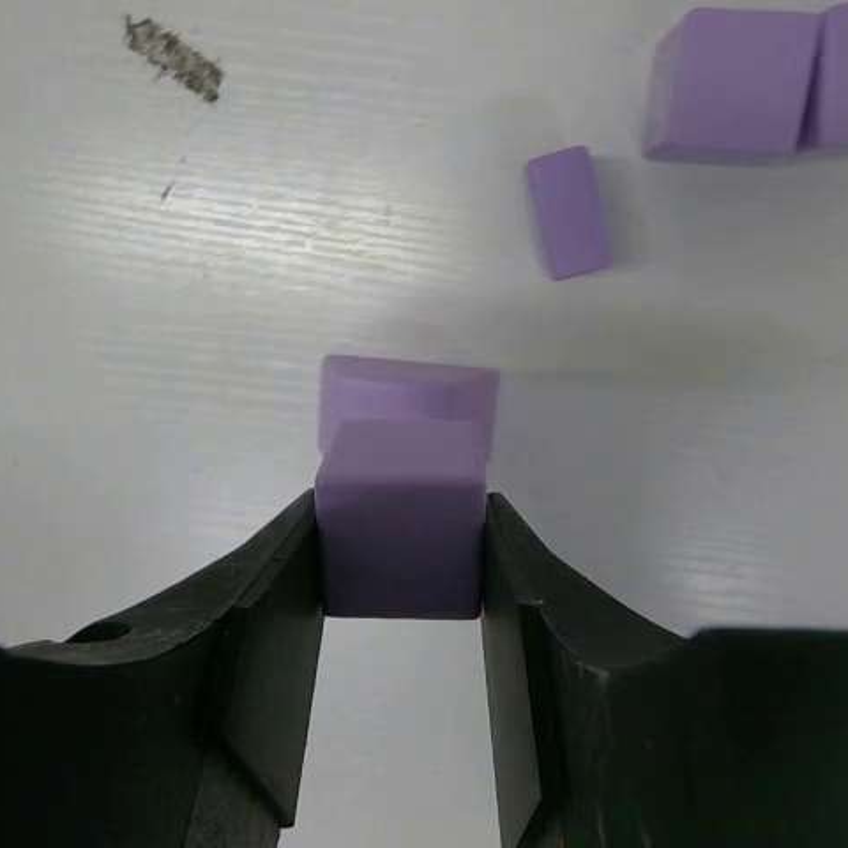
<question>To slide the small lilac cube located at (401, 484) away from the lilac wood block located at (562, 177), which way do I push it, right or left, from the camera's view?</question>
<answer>Left.</answer>
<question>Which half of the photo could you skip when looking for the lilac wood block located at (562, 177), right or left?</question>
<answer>Left.</answer>
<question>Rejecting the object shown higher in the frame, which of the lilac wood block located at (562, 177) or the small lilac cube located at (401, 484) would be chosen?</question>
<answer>The small lilac cube.</answer>
